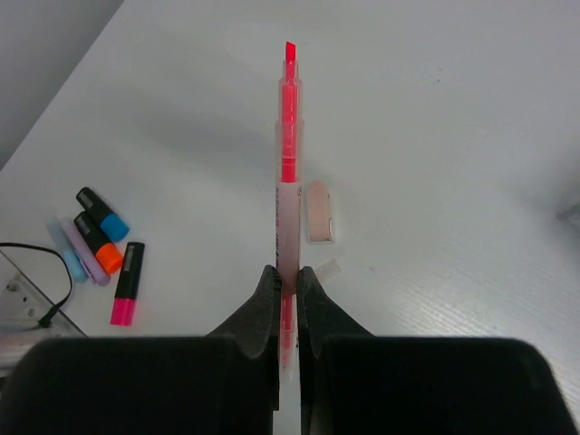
the spot at pixel (452, 275) distance from lens: 36.1 centimetres
the spot at pixel (65, 58) distance from lens: 65.2 centimetres
the spot at pixel (554, 218) distance from lens: 35.1 centimetres
the spot at pixel (388, 78) distance from lens: 43.4 centimetres
